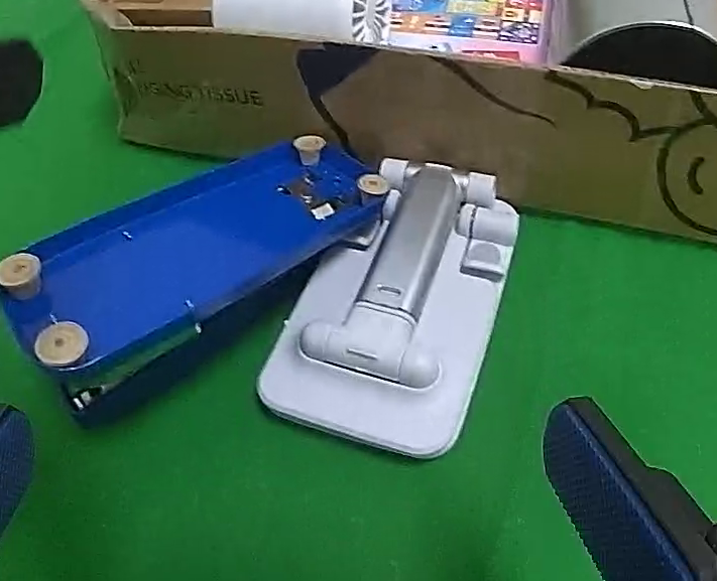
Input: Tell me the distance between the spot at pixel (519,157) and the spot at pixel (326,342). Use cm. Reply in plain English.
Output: They're about 9.8 cm apart.
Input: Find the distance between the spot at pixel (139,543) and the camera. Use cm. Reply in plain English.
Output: I'd estimate 17.8 cm.
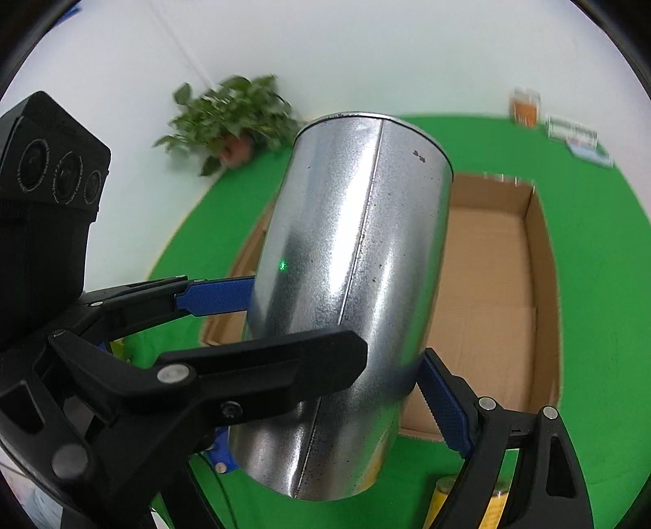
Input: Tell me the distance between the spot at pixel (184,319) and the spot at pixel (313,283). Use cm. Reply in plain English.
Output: They're about 57.5 cm apart.
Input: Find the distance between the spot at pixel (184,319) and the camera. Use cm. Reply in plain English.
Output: I'd estimate 53.7 cm.
